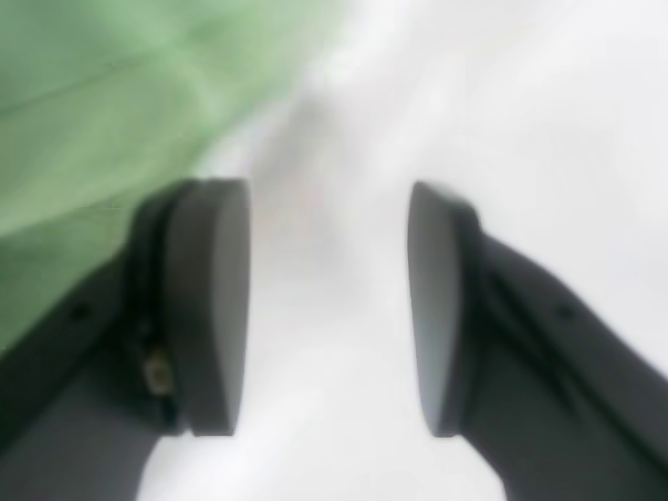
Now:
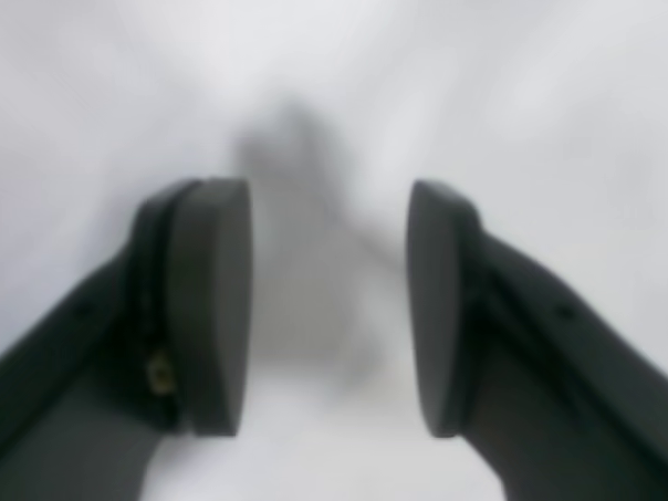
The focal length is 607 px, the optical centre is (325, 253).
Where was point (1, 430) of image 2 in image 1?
on the gripper
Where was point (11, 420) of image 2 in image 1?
on the gripper
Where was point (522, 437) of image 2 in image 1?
on the gripper
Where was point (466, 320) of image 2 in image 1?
on the gripper
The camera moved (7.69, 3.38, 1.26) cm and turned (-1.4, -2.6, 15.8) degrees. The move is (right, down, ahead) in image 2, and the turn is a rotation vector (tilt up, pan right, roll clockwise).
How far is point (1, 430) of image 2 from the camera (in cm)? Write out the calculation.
In image 1: it moves with the camera, so can't triangulate
Depth ≈ 6.1 cm
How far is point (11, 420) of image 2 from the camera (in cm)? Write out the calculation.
In image 1: it moves with the camera, so can't triangulate
Depth ≈ 6.2 cm
